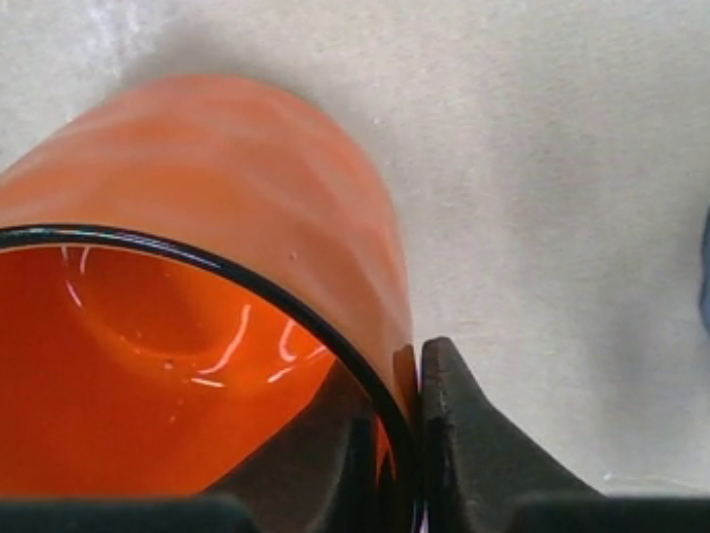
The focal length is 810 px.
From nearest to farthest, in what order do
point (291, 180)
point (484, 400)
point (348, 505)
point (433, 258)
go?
point (348, 505) < point (484, 400) < point (291, 180) < point (433, 258)

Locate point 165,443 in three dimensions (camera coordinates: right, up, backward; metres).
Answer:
(-0.040, -0.037, -0.172)

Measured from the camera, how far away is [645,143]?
19.2cm

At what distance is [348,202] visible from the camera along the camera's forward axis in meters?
0.148

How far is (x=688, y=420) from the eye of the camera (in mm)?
231

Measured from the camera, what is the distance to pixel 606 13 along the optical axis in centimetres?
17.8

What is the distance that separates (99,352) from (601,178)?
12.4cm

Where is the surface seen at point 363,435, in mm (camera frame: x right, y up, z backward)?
(1, -20, -98)

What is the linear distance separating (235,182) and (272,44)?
0.238 feet

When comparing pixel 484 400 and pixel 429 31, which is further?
pixel 429 31

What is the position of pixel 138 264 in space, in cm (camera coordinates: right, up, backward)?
(-4.7, 0.0, -18.0)

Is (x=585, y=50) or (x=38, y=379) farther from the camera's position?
(x=585, y=50)

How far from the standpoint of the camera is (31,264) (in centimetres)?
16.0

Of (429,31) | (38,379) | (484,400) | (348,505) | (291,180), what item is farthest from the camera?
(429,31)

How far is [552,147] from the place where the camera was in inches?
7.61

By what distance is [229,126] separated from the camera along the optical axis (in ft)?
0.473

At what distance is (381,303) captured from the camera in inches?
5.03

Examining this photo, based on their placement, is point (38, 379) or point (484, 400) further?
point (38, 379)

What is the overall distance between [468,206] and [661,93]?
0.053 m

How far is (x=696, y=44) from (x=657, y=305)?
7.0 centimetres

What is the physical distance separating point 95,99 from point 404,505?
12.1 centimetres

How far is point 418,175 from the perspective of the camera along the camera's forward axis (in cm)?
19.8
